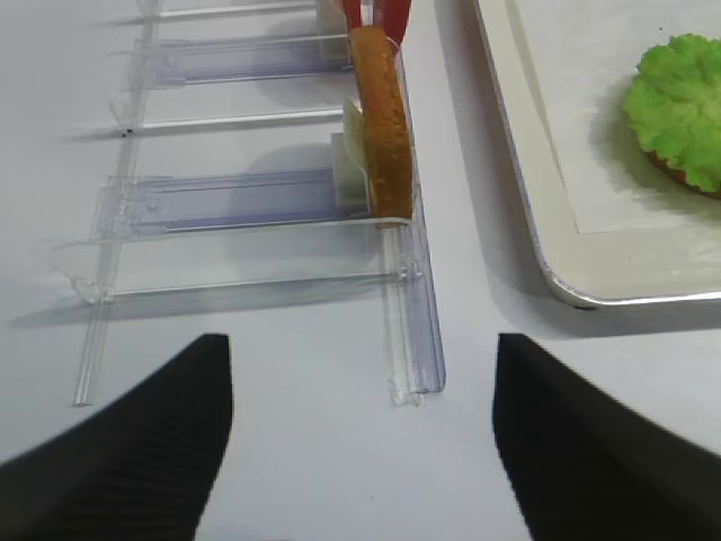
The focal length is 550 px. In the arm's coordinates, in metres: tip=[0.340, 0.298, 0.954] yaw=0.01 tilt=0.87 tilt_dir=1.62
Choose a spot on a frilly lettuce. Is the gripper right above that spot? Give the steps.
Frilly lettuce: pixel (681, 97)
Going straight down, the gripper lands at: (379, 465)
Offset right in the picture: about 0.170 m
Offset up in the picture: about 0.180 m
Picture right, in the arm's axes = (cos(yaw), sin(yaw)) = (cos(0.01), sin(0.01)) = (1.000, 0.010)
Picture up, in the arm's axes = (-sin(yaw), cos(yaw)) = (-0.010, 1.000)
Move = offset right * picture right + offset up * picture up = 0.170 * (1.000, 0.010) + 0.180 * (-0.010, 1.000) = (0.168, 0.182) m
Target = tip + move = (0.340, 0.298) + (0.168, 0.182) = (0.508, 0.480) m
Length of the move = sqrt(0.168^2 + 0.182^2) = 0.248 m
Lined up (within 0.02 m)? 0.248 >= 0.02, so no
